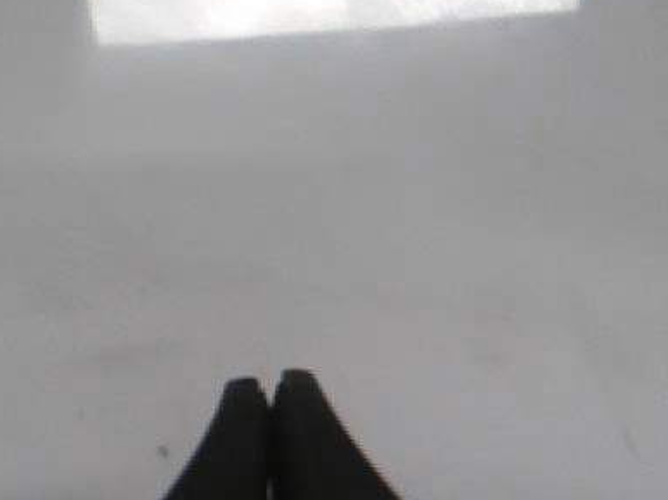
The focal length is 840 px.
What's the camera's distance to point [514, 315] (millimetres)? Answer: The depth of point [514, 315] is 170 millimetres.
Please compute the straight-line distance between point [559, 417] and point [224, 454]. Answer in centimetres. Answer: The distance separating point [559, 417] and point [224, 454] is roughly 9 centimetres.
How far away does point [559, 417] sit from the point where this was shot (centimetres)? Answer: Point [559, 417] has a depth from the camera of 17 centimetres.
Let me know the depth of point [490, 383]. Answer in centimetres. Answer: In this image, the depth of point [490, 383] is roughly 17 centimetres.
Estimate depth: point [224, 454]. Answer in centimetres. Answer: The distance between the lens and point [224, 454] is 9 centimetres.
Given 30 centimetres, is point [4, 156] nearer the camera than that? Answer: yes
